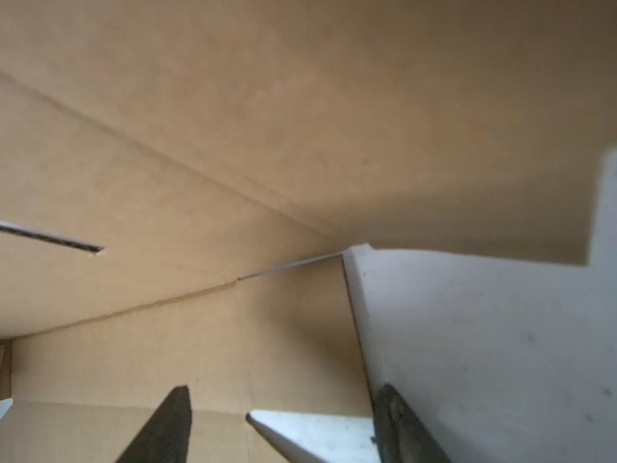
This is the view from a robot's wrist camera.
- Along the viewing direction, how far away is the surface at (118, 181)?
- About 0.057 meters
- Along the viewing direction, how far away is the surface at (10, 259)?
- About 0.092 meters
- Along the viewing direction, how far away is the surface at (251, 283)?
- About 0.125 meters
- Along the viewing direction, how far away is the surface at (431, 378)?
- About 0.096 meters
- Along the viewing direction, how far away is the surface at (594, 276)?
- About 0.078 meters
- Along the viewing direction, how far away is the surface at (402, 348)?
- About 0.100 meters
